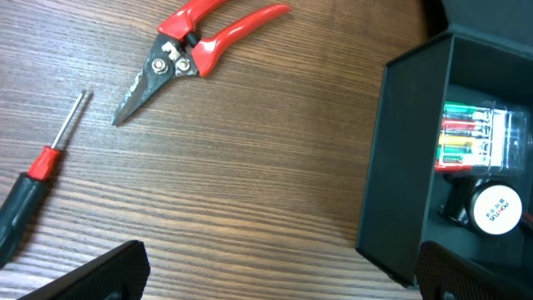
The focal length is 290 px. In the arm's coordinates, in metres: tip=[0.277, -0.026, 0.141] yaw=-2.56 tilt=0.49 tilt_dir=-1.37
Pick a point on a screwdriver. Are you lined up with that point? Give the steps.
Screwdriver: at (30, 188)
Spot straight below the gripper: (247, 191)
Error right in the image ≈ -0.156 m
Error up in the image ≈ 0.007 m
Image right, in the arm's axes = (cos(yaw), sin(yaw)) = (cos(-2.56), sin(-2.56)) = (-0.836, -0.549)
Image up, in the arm's axes = (-sin(yaw), cos(yaw)) = (0.549, -0.836)
Move = error right * image right + error up * image up = -0.156 * (-0.836, -0.549) + 0.007 * (0.549, -0.836) = (0.134, 0.080) m
Goal = tip + move = (0.277, -0.026) + (0.134, 0.080) = (0.411, 0.054) m
Distance to move = sqrt(0.134^2 + 0.080^2) = 0.156 m
Lined up (within 0.02 m)? 0.156 >= 0.02, so no
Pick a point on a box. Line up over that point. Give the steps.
Box: at (495, 59)
Spot straight below the gripper: (247, 191)
Error right in the image ≈ 0.187 m
Error up in the image ≈ 0.108 m
Image right, in the arm's axes = (cos(yaw), sin(yaw)) = (cos(-2.56), sin(-2.56)) = (-0.836, -0.549)
Image up, in the arm's axes = (-sin(yaw), cos(yaw)) = (0.549, -0.836)
Move = error right * image right + error up * image up = 0.187 * (-0.836, -0.549) + 0.108 * (0.549, -0.836) = (-0.097, -0.193) m
Goal = tip + move = (0.277, -0.026) + (-0.097, -0.193) = (0.180, -0.219) m
Distance to move = sqrt((-0.097)^2 + (-0.193)^2) = 0.216 m
Lined up already (within 0.02 m)? 0.216 >= 0.02, so no
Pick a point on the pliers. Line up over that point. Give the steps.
Pliers: at (172, 63)
Spot straight below the gripper: (247, 191)
Error right in the image ≈ -0.060 m
Error up in the image ≈ 0.103 m
Image right, in the arm's axes = (cos(yaw), sin(yaw)) = (cos(-2.56), sin(-2.56)) = (-0.836, -0.549)
Image up, in the arm's axes = (-sin(yaw), cos(yaw)) = (0.549, -0.836)
Move = error right * image right + error up * image up = -0.060 * (-0.836, -0.549) + 0.103 * (0.549, -0.836) = (0.107, -0.053) m
Goal = tip + move = (0.277, -0.026) + (0.107, -0.053) = (0.384, -0.079) m
Distance to move = sqrt(0.107^2 + (-0.053)^2) = 0.119 m
Lined up already (within 0.02 m)? 0.119 >= 0.02, so no
